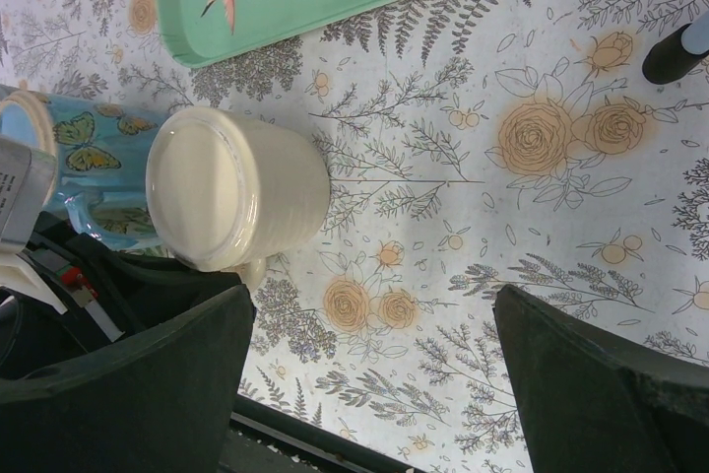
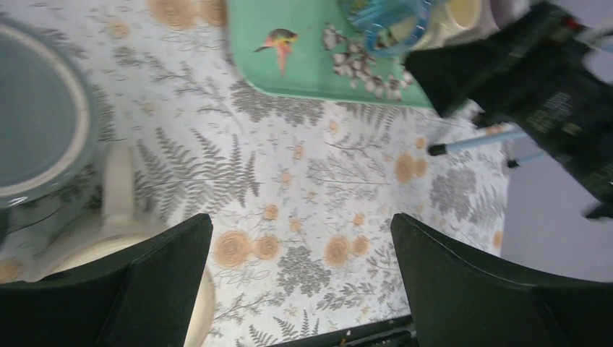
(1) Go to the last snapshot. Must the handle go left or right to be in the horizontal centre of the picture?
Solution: right
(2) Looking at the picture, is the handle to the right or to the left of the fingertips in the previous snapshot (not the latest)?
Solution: left
